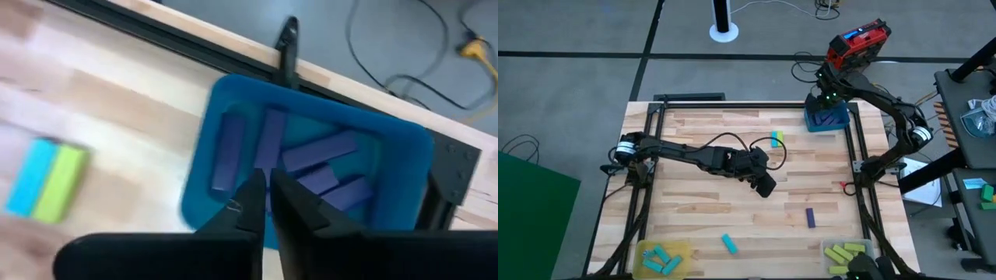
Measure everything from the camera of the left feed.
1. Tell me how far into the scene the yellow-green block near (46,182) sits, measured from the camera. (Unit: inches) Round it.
Estimated at 9 inches.
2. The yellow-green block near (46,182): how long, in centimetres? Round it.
I'd put the yellow-green block near (46,182) at 7 centimetres.
